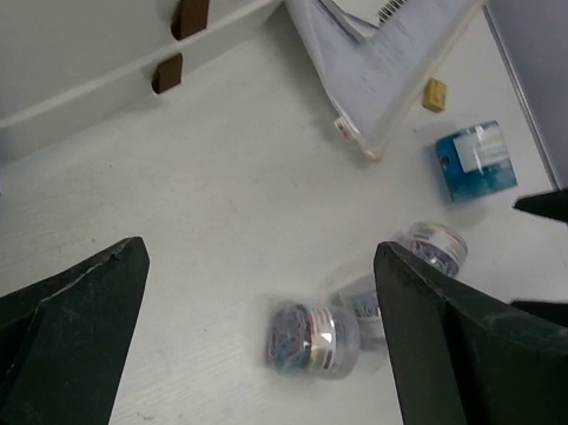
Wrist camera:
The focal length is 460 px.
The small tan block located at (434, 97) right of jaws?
yep
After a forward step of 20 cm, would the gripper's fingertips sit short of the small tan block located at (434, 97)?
yep
